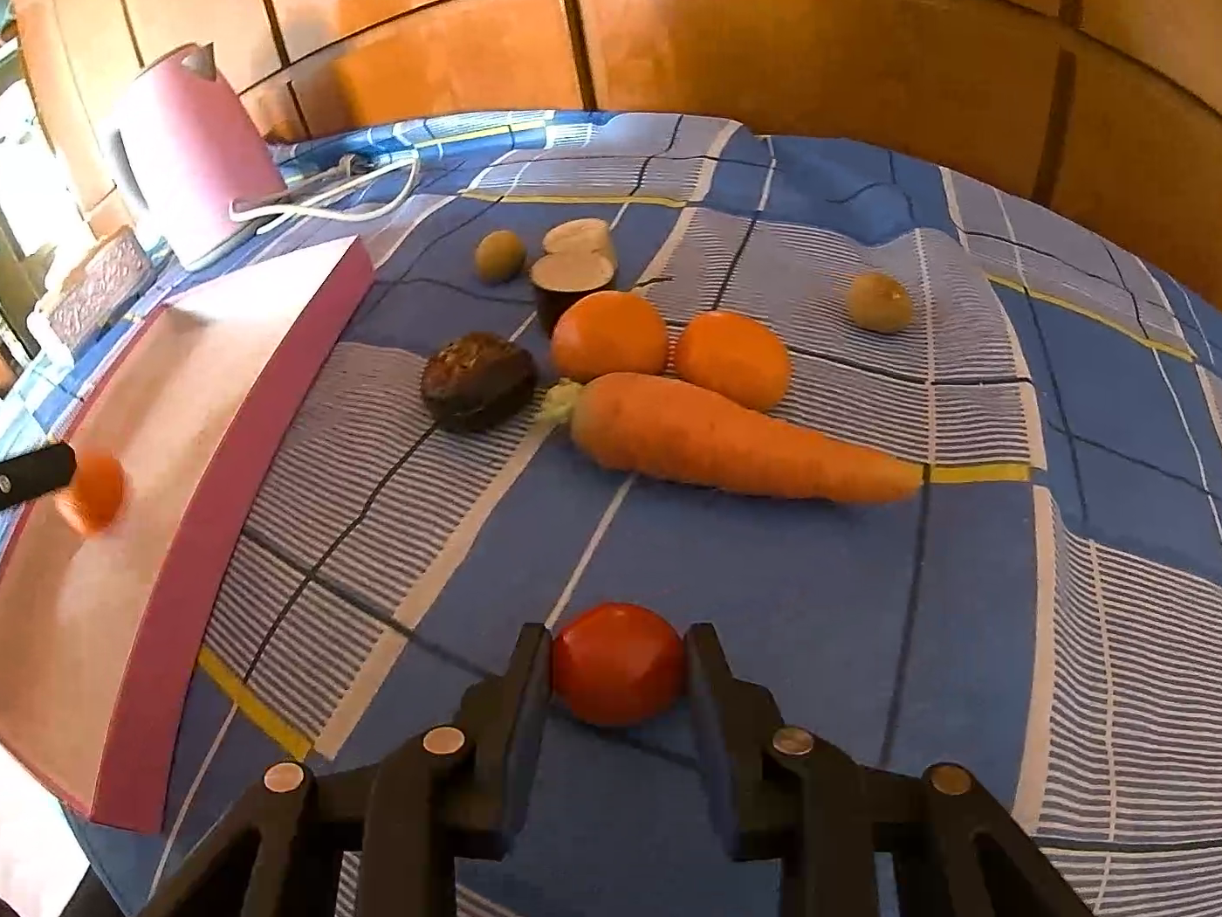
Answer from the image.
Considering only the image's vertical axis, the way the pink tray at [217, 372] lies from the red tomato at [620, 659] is up.
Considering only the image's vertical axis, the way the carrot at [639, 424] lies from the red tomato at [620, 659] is up.
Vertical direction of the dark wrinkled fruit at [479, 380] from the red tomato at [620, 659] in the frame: up
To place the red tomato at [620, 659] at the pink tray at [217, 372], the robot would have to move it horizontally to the left in the image.
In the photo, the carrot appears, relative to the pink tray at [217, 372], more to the right.
